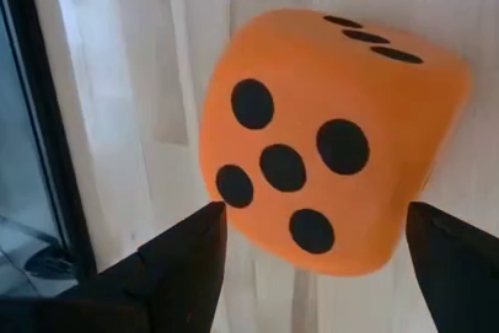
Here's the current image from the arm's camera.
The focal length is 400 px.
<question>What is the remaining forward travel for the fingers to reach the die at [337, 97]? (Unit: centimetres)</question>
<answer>1.5 cm</answer>
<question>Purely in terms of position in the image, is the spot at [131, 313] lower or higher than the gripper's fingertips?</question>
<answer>lower</answer>
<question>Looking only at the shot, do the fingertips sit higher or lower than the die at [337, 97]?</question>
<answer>lower</answer>
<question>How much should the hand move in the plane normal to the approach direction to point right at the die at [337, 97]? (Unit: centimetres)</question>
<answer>0.7 cm right, 3.1 cm up</answer>
